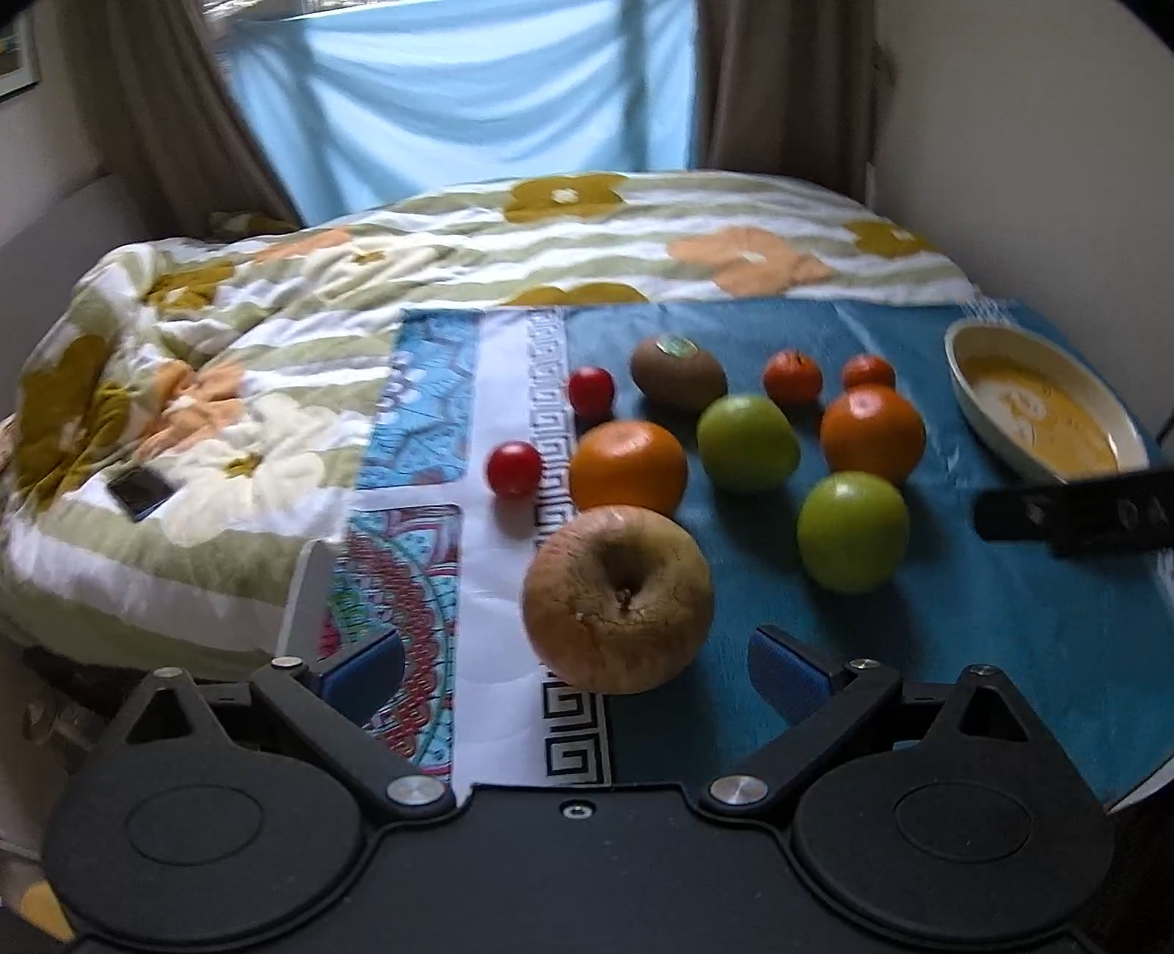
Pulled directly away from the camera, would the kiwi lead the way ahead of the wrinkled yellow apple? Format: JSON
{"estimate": "yes"}

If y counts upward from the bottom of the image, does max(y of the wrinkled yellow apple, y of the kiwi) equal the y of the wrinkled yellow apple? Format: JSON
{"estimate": "no"}

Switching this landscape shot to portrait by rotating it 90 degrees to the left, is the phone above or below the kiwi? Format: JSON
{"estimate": "below"}

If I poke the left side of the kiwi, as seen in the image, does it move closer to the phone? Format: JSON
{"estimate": "no"}

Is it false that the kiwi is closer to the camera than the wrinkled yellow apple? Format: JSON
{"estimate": "yes"}

